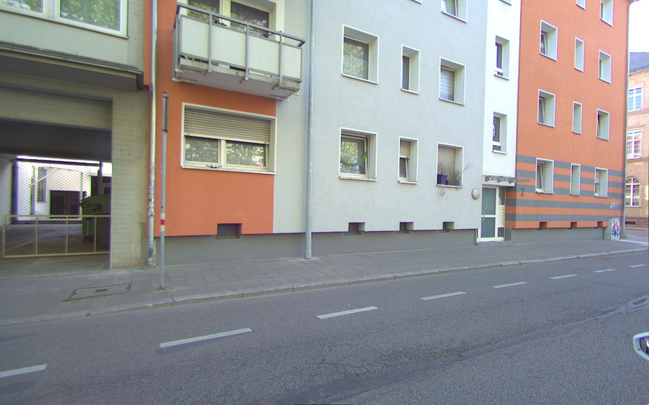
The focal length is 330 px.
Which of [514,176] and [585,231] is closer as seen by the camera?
[514,176]

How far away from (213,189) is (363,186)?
13.7 feet

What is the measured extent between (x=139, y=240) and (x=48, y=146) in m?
6.47

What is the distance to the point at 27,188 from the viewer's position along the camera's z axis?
1876 centimetres

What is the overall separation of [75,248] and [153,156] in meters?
3.96

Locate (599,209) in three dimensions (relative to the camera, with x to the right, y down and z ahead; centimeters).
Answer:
(1372, 24, 1675)

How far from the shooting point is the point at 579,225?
16.1 m

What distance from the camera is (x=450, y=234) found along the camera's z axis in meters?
11.7

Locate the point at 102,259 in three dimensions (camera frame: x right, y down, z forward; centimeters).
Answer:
(-487, 113, 723)

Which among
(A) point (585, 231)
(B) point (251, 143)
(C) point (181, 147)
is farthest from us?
(A) point (585, 231)

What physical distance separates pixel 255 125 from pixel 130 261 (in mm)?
4046

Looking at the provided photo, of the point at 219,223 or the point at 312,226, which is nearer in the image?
the point at 219,223

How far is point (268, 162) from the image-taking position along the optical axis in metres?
8.49

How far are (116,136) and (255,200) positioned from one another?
10.2 ft

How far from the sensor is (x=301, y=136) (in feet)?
28.1

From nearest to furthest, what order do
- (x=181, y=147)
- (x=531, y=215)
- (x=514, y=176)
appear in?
(x=181, y=147) < (x=514, y=176) < (x=531, y=215)

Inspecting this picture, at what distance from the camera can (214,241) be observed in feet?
25.4

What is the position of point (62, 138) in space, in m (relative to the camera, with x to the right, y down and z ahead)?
(-8.30, -2.01, 10.42)

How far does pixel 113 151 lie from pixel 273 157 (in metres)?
3.37

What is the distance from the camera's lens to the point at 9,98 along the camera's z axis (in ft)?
20.9

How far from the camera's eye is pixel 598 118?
1707 cm

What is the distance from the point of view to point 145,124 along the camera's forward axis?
22.6 ft

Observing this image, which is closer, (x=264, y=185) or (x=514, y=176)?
(x=264, y=185)
